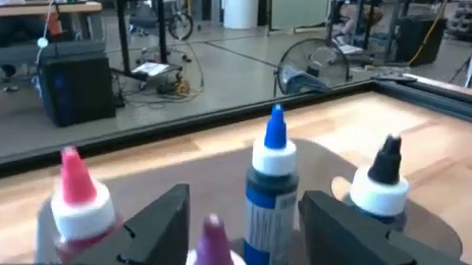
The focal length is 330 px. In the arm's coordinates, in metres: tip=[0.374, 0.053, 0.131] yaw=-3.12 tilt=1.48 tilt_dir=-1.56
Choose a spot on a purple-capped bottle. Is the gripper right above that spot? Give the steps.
Purple-capped bottle: pixel (213, 262)
Going straight down, the gripper lands: below the picture
Error right in the picture: about -0.008 m
Error up in the picture: about 0.020 m
Picture right, in the arm's axes = (cos(yaw), sin(yaw)) = (cos(-3.12), sin(-3.12)) = (-1.000, -0.022)
Picture up, in the arm's axes = (-sin(yaw), cos(yaw)) = (0.022, -1.000)
Move = error right * picture right + error up * picture up = -0.008 * (-1.000, -0.022) + 0.020 * (0.022, -1.000) = (0.008, -0.020) m
Goal = tip + move = (0.374, 0.053) + (0.008, -0.020) = (0.382, 0.033) m
Distance to move = sqrt(0.008^2 + (-0.020)^2) = 0.022 m
Lined up (within 0.02 m)? 0.022 >= 0.02, so no
